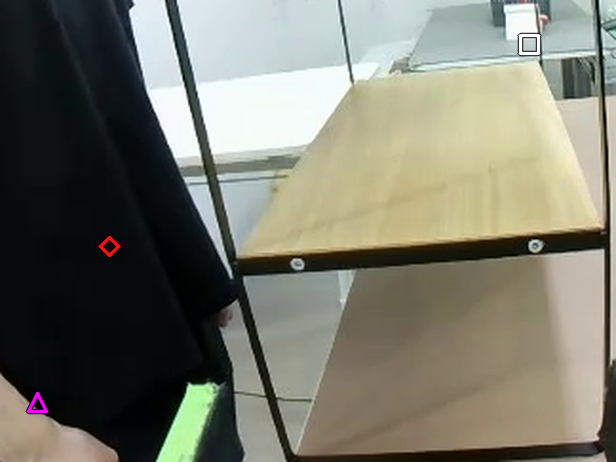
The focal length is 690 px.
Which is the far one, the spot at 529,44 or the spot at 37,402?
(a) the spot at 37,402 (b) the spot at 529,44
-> (b)
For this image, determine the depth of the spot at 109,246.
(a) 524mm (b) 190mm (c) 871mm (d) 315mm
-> (a)
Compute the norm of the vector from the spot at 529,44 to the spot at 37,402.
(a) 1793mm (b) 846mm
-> (a)
